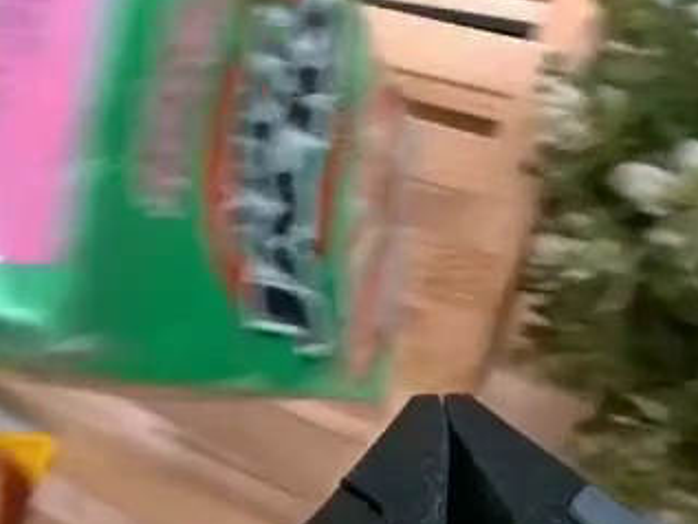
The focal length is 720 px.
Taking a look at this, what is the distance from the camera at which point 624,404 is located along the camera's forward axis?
0.14 meters

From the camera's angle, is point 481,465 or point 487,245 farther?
point 487,245

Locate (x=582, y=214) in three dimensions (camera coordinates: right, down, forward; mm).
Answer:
(45, -9, 136)

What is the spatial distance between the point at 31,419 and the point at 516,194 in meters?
0.15

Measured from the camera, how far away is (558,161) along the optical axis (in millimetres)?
142

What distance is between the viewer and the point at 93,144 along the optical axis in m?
0.08

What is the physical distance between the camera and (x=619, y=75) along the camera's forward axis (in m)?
0.14

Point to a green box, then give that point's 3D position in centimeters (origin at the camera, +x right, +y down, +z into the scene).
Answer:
(82, 124), at (-3.0, -1.5, 8.2)

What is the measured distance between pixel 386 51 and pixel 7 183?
13.1 centimetres

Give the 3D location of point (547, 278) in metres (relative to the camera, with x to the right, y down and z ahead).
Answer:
(0.039, 0.003, 0.140)

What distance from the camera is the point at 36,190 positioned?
8.0 centimetres

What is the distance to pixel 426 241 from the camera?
17.8cm

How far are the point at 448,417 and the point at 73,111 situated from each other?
5.9 centimetres

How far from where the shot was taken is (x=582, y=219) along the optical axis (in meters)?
0.13

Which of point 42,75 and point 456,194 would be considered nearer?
point 42,75

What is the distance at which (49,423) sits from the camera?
0.688 feet

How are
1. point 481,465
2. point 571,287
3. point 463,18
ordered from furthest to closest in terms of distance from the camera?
point 463,18 → point 571,287 → point 481,465

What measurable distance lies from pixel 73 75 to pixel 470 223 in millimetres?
111
